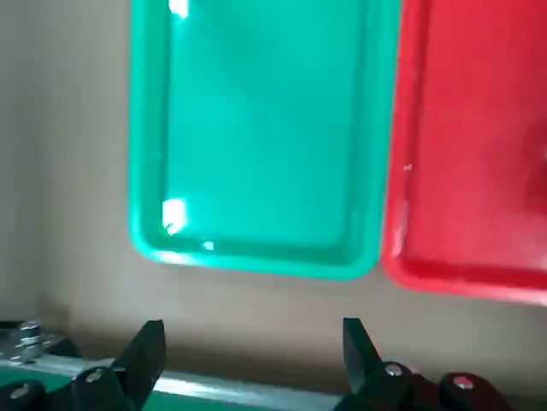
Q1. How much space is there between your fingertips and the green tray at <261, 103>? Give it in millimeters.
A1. That's about 253 millimeters.

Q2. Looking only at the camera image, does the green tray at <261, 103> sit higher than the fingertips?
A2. Yes.

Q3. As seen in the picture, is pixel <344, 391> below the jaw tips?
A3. Yes.

